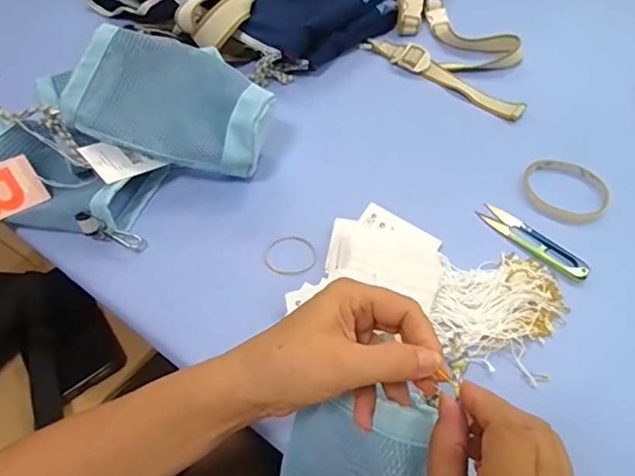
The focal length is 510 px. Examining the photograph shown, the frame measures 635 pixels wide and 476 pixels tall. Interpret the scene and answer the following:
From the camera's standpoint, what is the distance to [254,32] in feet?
2.224

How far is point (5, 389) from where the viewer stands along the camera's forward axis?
511 millimetres

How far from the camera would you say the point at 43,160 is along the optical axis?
1.954ft

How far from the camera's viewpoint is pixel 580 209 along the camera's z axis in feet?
1.705

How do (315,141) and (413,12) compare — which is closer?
(315,141)

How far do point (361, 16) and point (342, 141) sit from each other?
8.88 inches

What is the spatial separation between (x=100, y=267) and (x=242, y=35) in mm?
361

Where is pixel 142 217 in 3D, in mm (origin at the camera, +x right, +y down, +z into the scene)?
(-184, -22, 543)

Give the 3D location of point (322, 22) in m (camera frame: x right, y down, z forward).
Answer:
(0.008, -0.292, 0.686)

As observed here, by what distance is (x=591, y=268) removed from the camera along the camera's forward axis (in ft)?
1.551

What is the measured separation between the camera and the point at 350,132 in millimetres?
625

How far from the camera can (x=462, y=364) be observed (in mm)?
279

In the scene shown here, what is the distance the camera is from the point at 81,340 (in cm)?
52.3

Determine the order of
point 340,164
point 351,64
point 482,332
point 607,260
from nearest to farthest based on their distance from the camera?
point 482,332 < point 607,260 < point 340,164 < point 351,64

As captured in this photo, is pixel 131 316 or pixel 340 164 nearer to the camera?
pixel 131 316

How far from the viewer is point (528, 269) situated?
0.456 m

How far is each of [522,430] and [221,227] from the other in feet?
1.225

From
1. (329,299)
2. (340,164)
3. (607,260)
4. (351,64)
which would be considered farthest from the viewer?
(351,64)

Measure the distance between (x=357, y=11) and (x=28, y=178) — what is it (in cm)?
47.3

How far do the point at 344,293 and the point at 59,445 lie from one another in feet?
0.599

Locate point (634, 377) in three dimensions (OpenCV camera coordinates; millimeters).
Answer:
(262, 115, 414)

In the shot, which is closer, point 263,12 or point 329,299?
point 329,299

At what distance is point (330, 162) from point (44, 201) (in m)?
0.311
